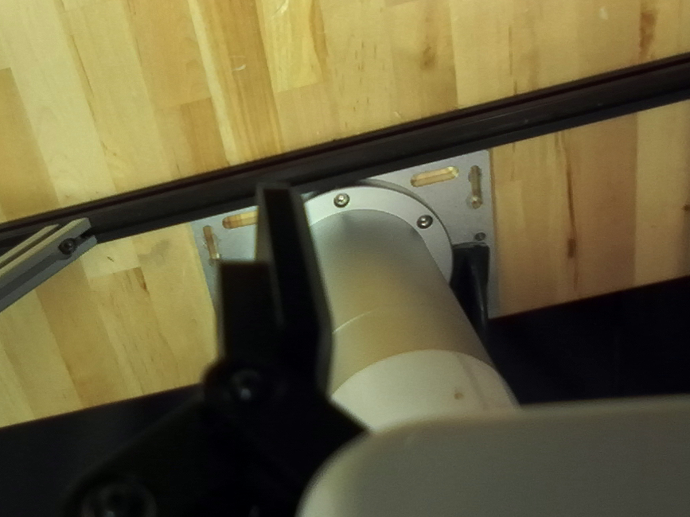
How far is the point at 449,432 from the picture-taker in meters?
0.079

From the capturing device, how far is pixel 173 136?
48.7 centimetres

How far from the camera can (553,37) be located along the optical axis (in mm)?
506

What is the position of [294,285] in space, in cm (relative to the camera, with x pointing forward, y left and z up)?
(11.6, 0.7, -0.4)

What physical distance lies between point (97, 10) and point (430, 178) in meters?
0.222

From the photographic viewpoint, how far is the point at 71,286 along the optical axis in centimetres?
52.3

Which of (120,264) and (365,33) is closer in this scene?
(365,33)

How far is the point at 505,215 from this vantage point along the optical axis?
55.6 centimetres

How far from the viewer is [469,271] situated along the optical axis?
1.830ft

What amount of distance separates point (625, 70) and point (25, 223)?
1.204ft

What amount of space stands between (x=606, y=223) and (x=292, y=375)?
50.2 cm

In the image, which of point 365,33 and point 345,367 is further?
point 365,33

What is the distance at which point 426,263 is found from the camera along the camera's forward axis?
46.8 centimetres

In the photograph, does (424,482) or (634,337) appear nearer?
(424,482)

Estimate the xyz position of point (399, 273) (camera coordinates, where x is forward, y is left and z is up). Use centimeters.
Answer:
(44.8, -2.7, -0.7)

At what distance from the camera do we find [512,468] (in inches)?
3.00

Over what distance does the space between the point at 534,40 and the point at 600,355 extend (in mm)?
284

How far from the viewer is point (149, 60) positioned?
460mm

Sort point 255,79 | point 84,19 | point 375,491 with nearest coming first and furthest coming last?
point 375,491, point 84,19, point 255,79

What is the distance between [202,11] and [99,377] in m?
0.261

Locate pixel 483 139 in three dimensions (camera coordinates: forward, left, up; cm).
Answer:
(52.0, -7.9, 7.1)

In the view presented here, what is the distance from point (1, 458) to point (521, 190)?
2.001 ft

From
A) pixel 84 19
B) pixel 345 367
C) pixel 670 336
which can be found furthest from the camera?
pixel 670 336
